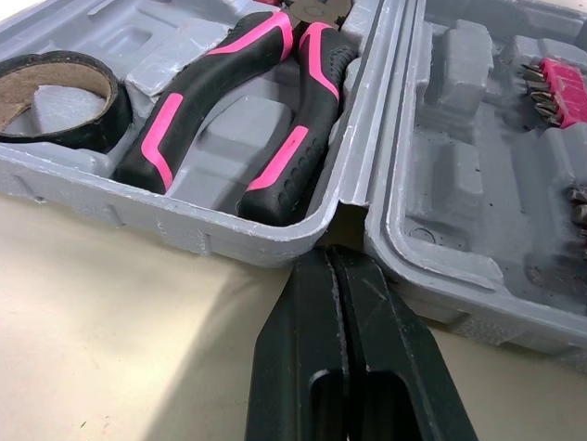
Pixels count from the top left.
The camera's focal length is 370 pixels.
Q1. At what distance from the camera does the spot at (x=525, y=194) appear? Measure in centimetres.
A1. The spot at (x=525, y=194) sits about 11.6 centimetres away.

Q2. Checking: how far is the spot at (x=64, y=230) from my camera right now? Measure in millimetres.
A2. About 98 millimetres.

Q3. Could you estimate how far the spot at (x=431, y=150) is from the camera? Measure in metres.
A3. 0.126 metres, roughly.

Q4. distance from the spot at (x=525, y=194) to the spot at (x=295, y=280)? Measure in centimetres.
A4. 8.7 centimetres

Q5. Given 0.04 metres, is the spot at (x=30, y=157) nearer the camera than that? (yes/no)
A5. No.

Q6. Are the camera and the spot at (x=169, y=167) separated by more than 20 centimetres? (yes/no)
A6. No.

